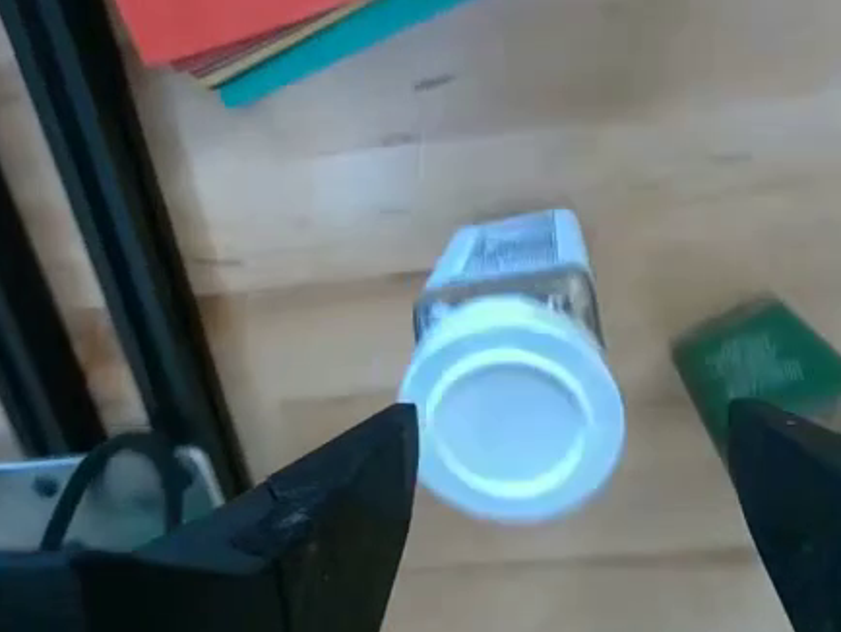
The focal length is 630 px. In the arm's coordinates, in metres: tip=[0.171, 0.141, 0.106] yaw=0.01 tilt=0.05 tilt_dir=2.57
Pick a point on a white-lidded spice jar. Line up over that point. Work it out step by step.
White-lidded spice jar: at (508, 423)
Spot straight below the gripper: (564, 406)
Gap right in the image ≈ -0.010 m
Gap up in the image ≈ -0.004 m
Image right, in the arm's axes = (cos(yaw), sin(yaw)) = (cos(0.01), sin(0.01)) = (1.000, 0.010)
Image up, in the arm's axes = (-sin(yaw), cos(yaw)) = (-0.010, 1.000)
Move = gap right × image right + gap up × image up = -0.010 × (1.000, 0.010) + (-0.004) × (-0.010, 1.000) = (-0.010, -0.004) m
Target = tip + move = (0.171, 0.141) + (-0.010, -0.004) = (0.161, 0.137) m
Length of the move = √((-0.010)² + (-0.004)²) = 0.011 m
Lined up already (within 0.02 m)? 0.011 < 0.02, so yes
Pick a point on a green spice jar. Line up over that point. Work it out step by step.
Green spice jar: at (779, 371)
Spot straight below the gripper: (564, 406)
Gap right in the image ≈ 0.062 m
Gap up in the image ≈ -0.017 m (measured parallel to the ground, though from here the point appears above the landing spot)
Image right, in the arm's axes = (cos(yaw), sin(yaw)) = (cos(0.01), sin(0.01)) = (1.000, 0.010)
Image up, in the arm's axes = (-sin(yaw), cos(yaw)) = (-0.010, 1.000)
Move = gap right × image right + gap up × image up = 0.062 × (1.000, 0.010) + (-0.017) × (-0.010, 1.000) = (0.062, -0.016) m
Target = tip + move = (0.171, 0.141) + (0.062, -0.016) = (0.233, 0.125) m
Length of the move = √(0.062² + (-0.016)²) = 0.064 m
Lined up already (within 0.02 m)? 0.064 ≥ 0.02, so no
